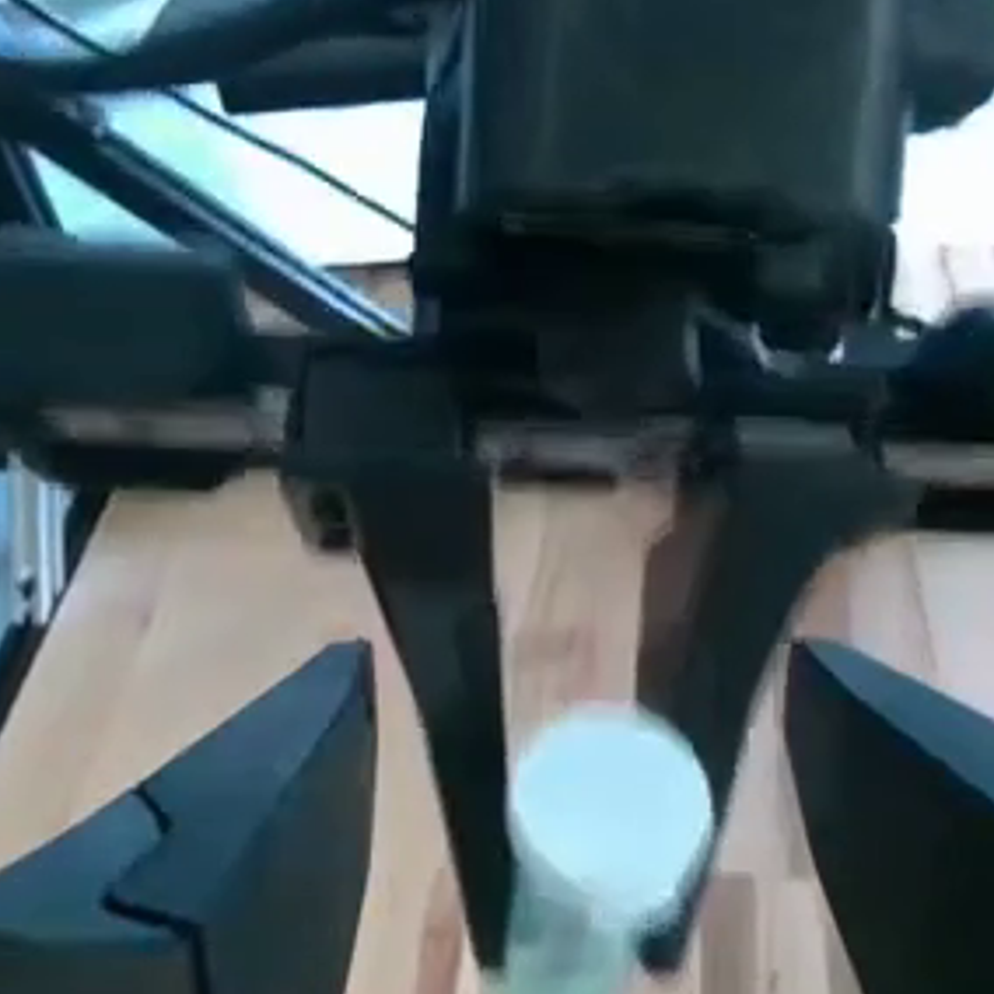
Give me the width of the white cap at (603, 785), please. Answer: 2.6 centimeters.
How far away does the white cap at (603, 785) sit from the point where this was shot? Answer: 14.6 centimeters.
